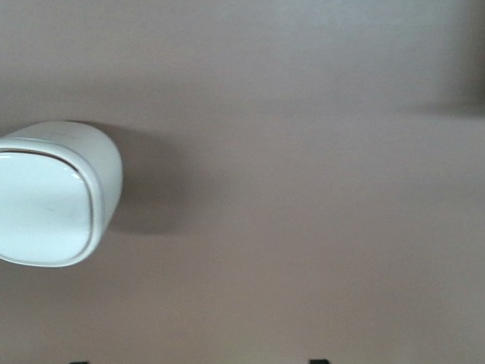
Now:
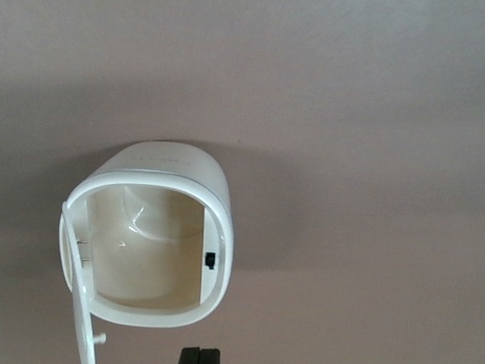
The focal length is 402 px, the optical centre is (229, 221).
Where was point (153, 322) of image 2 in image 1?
[41, 262]
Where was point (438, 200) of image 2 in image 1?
[300, 180]
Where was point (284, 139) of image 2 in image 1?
[169, 124]
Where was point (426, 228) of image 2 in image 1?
[292, 204]
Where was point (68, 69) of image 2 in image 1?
out of view
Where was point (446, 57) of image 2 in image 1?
[295, 63]
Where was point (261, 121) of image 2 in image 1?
[149, 108]
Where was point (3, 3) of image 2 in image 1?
out of view
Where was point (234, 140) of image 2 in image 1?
[127, 123]
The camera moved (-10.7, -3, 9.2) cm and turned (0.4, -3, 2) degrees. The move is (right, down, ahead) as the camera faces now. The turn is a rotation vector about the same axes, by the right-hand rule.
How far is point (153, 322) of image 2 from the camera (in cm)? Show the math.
In image 1: (41, 262)
Lens distortion: small
Corrected for the turn = (41, 262) rotated by (-0.4, 3, -2) degrees = (67, 270)
Parallax in x = 67 − 153 = -86 px
Pixels from centre = 67 − 229 = -162 px
Depth = (focal length × move right − pixels from centre × move ahead) / parallax = (402 × (-10.7) − (-162) × 9.2) / (-86) = (-4301.4 − (-1490.4)) / (-86) = -2811 / (-86) = 32.7 cm
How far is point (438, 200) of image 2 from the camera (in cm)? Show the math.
In image 1: (300, 180)
Lens distortion: small
Corrected for the turn = (300, 180) rotated by (-0.4, 3, -2) degrees = (320, 180)
Parallax in x = 320 − 438 = -118 px
Pixels from centre = 320 − 229 = 91 px
Depth = (focal length × move right − pixels from centre × move ahead) / parallax = (402 × (-10.7) − 91 × 9.2) / (-118) = (-4301.4 − 837.2) / (-118) = -5138.6 / (-118) = 43.5 cm
